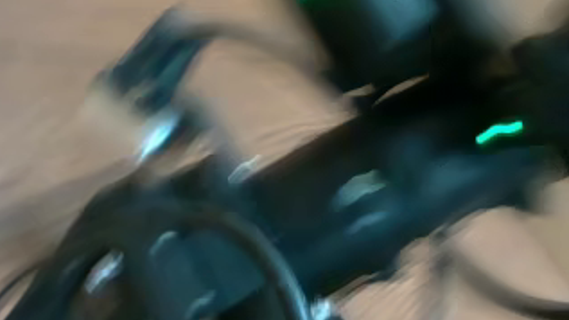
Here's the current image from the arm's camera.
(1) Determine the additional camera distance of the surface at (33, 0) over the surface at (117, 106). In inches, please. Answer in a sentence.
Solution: The surface at (33, 0) sits 7.4 in further back.
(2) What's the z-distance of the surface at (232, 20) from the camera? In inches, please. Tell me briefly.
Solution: 23.9 in or so.
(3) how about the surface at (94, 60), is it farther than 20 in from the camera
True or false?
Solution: false
